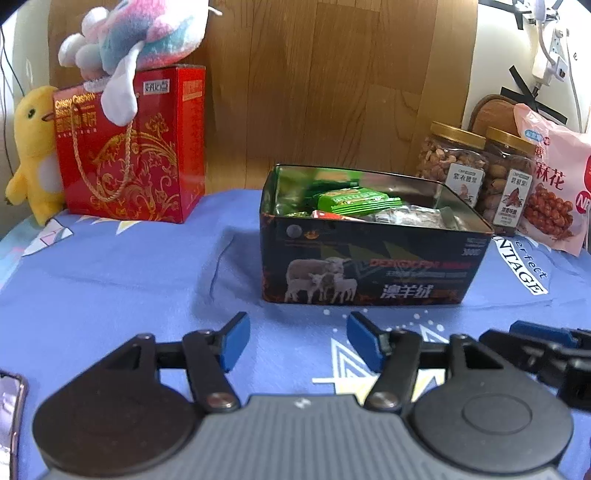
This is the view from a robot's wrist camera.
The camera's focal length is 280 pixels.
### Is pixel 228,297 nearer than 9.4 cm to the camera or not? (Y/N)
N

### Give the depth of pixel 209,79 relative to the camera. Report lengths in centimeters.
around 33.6 cm

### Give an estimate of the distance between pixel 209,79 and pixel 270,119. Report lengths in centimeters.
around 11.5 cm

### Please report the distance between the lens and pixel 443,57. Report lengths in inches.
around 12.1 in

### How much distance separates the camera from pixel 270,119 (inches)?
around 15.1 in

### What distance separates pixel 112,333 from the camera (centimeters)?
around 18.4 cm

